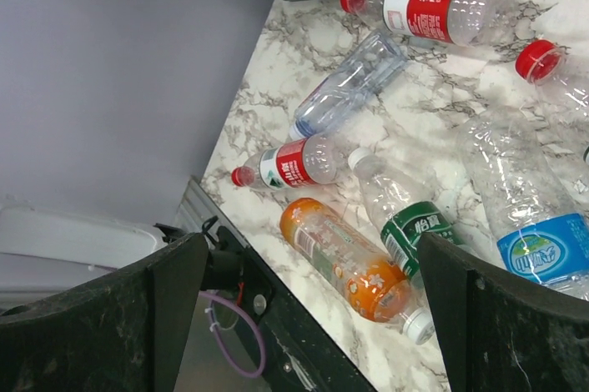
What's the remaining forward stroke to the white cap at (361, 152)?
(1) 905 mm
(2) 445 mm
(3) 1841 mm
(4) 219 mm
4
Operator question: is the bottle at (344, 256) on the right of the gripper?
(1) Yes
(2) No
1
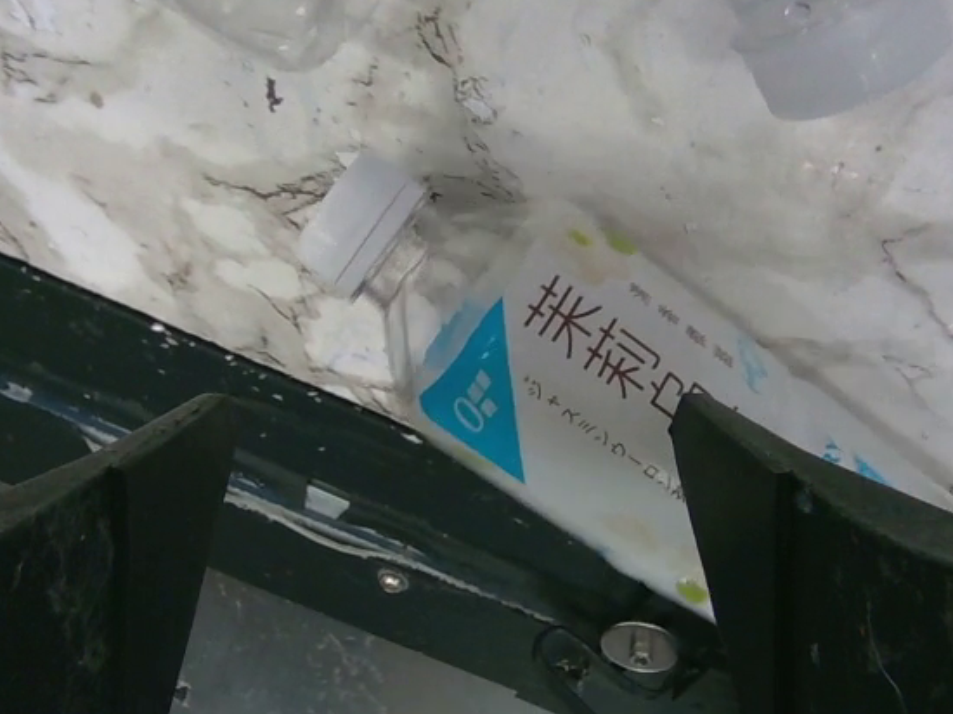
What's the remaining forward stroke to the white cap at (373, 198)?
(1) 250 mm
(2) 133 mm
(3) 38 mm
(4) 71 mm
4
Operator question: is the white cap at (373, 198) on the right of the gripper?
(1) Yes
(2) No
2
